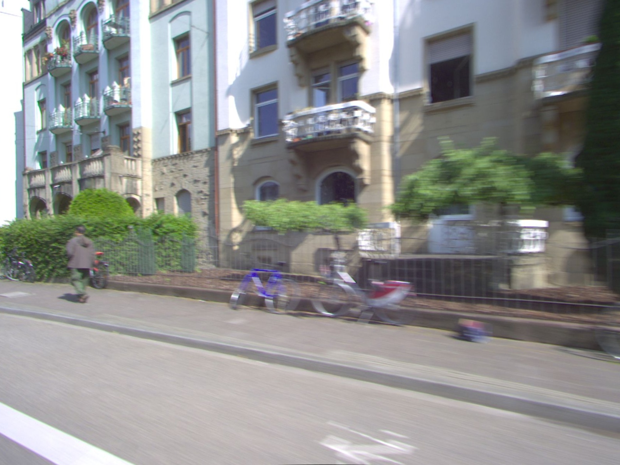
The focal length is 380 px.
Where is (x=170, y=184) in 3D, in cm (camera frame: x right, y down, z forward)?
(-688, -226, 1907)

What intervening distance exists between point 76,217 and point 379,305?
11.2 m

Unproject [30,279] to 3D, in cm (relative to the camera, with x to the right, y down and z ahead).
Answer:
(-944, 153, 1318)

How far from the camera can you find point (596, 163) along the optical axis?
5.03 metres

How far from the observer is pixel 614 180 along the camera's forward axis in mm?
4865

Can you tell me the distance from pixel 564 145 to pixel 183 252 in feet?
39.3

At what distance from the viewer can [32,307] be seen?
27.9ft

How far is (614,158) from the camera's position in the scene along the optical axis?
4.85m

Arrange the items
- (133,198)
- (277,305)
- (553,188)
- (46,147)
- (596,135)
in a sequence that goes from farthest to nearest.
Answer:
(46,147), (133,198), (277,305), (553,188), (596,135)

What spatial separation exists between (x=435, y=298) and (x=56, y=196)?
72.4 ft

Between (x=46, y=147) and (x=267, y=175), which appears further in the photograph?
(x=46, y=147)

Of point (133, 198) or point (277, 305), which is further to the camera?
point (133, 198)

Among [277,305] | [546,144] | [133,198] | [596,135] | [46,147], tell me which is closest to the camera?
[596,135]

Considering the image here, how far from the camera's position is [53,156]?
986 inches

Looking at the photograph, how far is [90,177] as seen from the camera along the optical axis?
63.0 ft

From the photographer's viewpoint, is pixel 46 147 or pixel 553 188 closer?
pixel 553 188

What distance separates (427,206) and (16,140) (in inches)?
1500

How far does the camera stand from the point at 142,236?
12.4 metres

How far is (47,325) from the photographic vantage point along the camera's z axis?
7109 millimetres

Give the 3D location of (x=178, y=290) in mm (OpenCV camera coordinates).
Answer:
(-3111, 1326, 9108)

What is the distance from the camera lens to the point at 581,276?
915 centimetres

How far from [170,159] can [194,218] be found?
4961 mm

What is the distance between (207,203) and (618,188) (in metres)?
15.3
